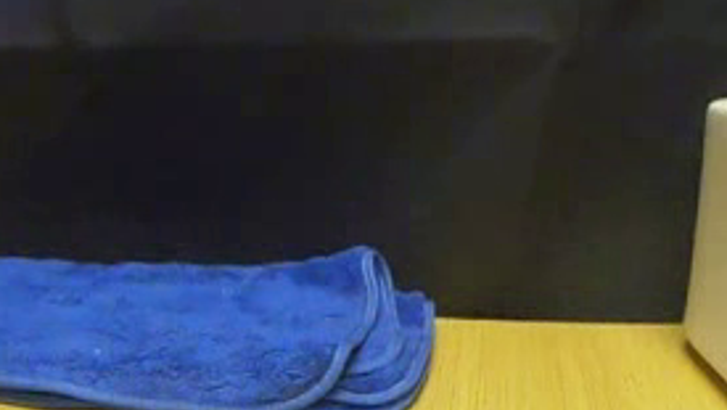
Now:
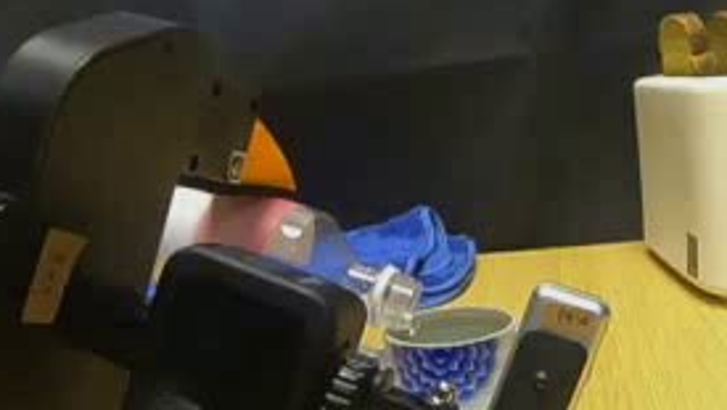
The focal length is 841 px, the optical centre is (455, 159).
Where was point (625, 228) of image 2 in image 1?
[650, 306]
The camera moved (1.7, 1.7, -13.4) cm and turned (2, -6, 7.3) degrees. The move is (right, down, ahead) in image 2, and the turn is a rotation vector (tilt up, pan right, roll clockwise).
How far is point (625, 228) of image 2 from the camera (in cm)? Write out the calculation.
Match in image 1: (650, 306)
Lens distortion: too large to triangulate
Estimated depth ≈ 39.7 cm
